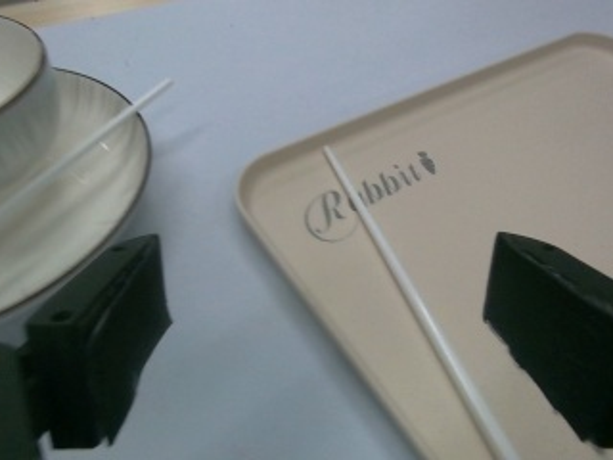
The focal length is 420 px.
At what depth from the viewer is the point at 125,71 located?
29.6cm

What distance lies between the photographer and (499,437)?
0.171 metres

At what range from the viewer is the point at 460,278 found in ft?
0.711

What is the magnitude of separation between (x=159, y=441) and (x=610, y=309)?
154mm

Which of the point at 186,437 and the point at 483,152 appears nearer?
the point at 186,437

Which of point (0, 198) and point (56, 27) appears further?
point (56, 27)

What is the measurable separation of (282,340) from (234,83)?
0.199m

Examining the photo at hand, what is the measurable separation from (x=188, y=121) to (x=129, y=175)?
72 millimetres

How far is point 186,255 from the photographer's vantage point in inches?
8.22

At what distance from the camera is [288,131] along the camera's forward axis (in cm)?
27.5

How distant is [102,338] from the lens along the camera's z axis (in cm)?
6.7

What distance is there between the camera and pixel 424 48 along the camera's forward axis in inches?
14.16

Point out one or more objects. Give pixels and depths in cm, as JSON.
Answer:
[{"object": "tray", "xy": [569, 161], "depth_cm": 28.3}, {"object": "chopstick", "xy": [420, 309], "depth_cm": 20.3}]

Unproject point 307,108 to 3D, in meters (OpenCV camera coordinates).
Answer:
(0.000, -0.085, 0.292)

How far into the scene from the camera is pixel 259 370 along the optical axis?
0.585 feet

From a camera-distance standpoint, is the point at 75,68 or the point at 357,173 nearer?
the point at 357,173

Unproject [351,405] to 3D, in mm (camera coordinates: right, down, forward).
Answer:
(19, 73, 174)

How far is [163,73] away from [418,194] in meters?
0.201
